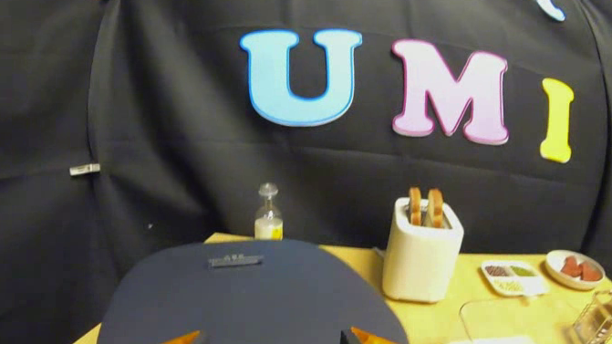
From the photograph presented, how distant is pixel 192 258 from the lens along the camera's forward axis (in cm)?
27.7

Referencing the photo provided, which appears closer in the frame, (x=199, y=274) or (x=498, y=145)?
(x=199, y=274)

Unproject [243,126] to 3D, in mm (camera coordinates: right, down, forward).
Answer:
(-168, -144, 775)

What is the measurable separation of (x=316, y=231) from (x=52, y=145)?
81.2cm

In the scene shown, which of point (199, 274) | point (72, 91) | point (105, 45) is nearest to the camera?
point (199, 274)

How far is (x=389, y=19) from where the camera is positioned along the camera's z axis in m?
0.697

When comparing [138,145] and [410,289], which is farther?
[138,145]

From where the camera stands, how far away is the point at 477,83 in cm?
68.8

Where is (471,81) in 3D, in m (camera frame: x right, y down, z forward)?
(0.469, -0.298, 0.689)

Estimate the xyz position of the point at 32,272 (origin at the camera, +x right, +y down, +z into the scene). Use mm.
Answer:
(-716, 276, 465)

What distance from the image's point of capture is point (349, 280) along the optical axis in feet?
0.813

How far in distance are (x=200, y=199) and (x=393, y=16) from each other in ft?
2.710

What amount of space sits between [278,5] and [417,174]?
66.6cm

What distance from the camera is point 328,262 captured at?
28.5 centimetres

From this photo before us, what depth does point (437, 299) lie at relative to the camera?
46.1 centimetres

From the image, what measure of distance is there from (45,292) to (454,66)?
1343 millimetres

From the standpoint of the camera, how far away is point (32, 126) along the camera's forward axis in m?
0.510

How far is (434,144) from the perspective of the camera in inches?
28.61

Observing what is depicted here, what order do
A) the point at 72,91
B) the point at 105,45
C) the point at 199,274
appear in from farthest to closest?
the point at 105,45 → the point at 72,91 → the point at 199,274

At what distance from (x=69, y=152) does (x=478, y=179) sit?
1182 mm

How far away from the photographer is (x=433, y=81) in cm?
70.7

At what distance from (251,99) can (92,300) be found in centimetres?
87.1

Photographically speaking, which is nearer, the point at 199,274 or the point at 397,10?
the point at 199,274
